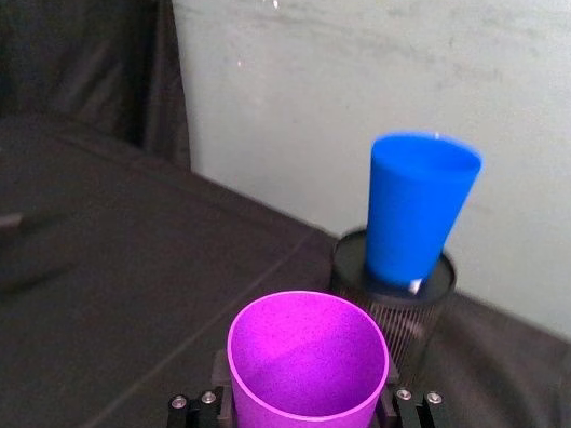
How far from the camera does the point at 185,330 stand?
35.2 centimetres

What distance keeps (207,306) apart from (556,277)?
517 millimetres

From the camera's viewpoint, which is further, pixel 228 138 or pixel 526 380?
pixel 228 138

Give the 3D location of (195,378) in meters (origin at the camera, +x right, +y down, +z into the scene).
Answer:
(-0.067, 0.124, 0.313)

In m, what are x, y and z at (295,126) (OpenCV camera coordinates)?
(0.018, -0.163, 0.805)

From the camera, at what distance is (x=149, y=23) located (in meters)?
0.840

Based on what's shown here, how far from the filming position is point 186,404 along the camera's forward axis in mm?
133

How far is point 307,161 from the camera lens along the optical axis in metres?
0.822

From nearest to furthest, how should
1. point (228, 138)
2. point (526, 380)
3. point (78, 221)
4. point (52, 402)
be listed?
1. point (52, 402)
2. point (526, 380)
3. point (78, 221)
4. point (228, 138)

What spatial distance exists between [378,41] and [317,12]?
11.5 cm

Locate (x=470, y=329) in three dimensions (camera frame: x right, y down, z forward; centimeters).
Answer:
(16.1, 10.1, 37.3)

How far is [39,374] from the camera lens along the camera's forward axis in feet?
1.005

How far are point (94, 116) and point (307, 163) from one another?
1.388 feet

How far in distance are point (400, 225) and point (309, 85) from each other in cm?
55.0

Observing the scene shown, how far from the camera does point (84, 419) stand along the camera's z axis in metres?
0.280

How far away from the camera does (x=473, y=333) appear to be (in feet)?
1.208

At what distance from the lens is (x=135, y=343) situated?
33.8 centimetres

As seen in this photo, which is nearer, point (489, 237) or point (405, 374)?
point (405, 374)

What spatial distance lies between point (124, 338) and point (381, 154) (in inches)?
9.76

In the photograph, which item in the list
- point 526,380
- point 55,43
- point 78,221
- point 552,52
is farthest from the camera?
point 55,43

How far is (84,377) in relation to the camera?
1.008ft

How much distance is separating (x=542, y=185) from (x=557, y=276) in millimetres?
140

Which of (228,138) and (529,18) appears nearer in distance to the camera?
(529,18)
